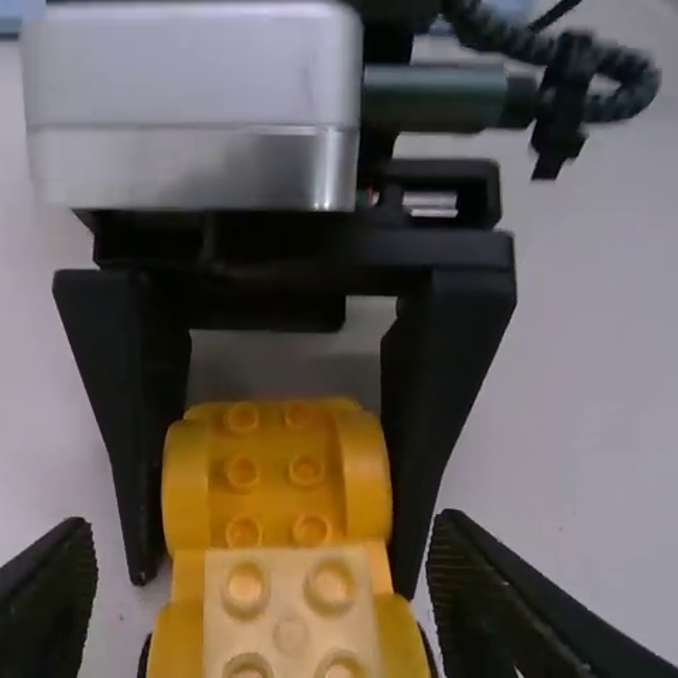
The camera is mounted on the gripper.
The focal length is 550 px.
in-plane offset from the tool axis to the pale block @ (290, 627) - Right 0.005 m, down 0.018 m.
